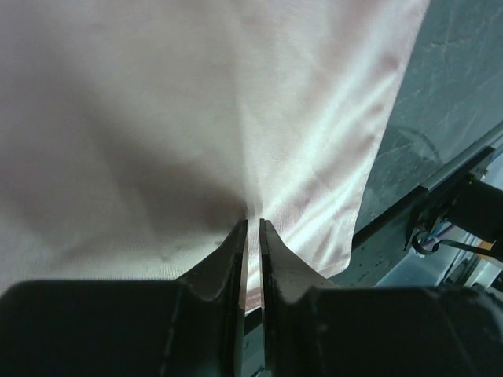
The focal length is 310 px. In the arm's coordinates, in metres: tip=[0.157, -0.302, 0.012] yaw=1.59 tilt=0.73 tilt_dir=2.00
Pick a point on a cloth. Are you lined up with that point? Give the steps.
Cloth: at (163, 122)
Going straight down, the gripper lands at: (245, 222)
Offset right in the picture ≈ -0.033 m
Offset up in the picture ≈ 0.062 m
Picture right, in the arm's axes = (cos(yaw), sin(yaw)) = (cos(1.59), sin(1.59)) = (-0.019, 1.000)
Picture up, in the arm's axes = (-sin(yaw), cos(yaw)) = (-1.000, -0.019)
Move = offset right · picture right + offset up · picture up = -0.033 · (-0.019, 1.000) + 0.062 · (-1.000, -0.019) = (-0.061, -0.034) m
Goal = tip + move = (0.157, -0.302) + (-0.061, -0.034) = (0.096, -0.336) m
Length of the move = √((-0.061)² + (-0.034)²) = 0.070 m
Lined up (within 0.02 m)? 0.070 ≥ 0.02, so no
